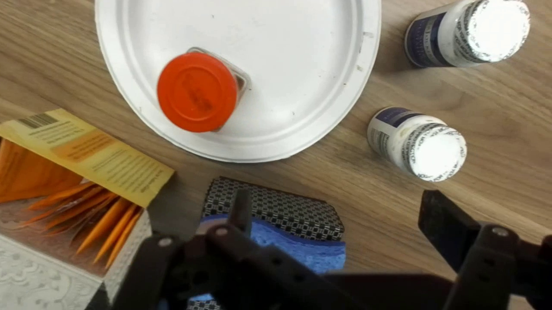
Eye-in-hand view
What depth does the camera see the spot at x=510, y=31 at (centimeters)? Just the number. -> 19
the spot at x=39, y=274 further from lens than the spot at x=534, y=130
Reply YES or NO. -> NO
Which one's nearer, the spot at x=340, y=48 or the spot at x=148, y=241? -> spot at x=148, y=241
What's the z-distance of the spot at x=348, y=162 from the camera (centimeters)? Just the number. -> 30
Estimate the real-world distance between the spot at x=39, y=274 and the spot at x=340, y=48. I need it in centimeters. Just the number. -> 29
